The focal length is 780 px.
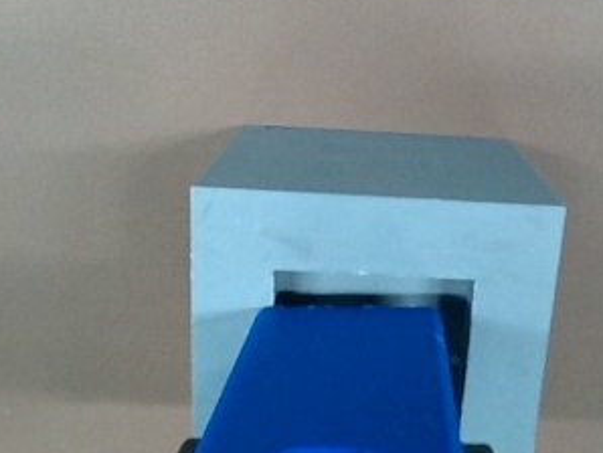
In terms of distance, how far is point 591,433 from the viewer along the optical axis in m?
0.290

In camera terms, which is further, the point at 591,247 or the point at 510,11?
the point at 591,247

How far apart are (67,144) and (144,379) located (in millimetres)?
89

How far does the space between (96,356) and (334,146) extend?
0.401 ft

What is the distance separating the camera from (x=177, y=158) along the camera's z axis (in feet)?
0.878

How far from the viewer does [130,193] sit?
0.894 feet

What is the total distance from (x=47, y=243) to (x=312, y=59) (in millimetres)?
111

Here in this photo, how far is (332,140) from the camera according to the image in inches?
9.63

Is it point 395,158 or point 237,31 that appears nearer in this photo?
point 395,158

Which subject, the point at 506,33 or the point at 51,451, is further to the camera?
the point at 51,451

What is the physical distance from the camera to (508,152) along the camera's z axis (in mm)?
239

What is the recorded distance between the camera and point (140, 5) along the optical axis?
253 millimetres

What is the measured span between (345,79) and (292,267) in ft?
0.285

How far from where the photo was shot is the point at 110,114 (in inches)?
10.42

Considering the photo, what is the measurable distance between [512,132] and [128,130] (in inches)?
5.05

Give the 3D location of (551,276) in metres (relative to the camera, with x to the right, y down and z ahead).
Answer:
(0.062, 0.012, 0.190)

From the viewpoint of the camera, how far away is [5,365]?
0.296m

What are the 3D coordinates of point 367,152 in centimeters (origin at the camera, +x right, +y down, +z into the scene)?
(2.0, -2.2, 23.1)

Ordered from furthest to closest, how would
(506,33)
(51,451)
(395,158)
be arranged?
(51,451)
(506,33)
(395,158)

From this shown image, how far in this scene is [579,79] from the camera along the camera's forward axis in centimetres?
24.9

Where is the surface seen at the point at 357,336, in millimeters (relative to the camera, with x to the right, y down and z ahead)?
(13, 25, 178)

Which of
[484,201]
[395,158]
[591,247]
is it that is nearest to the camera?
[484,201]

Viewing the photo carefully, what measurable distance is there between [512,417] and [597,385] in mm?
98
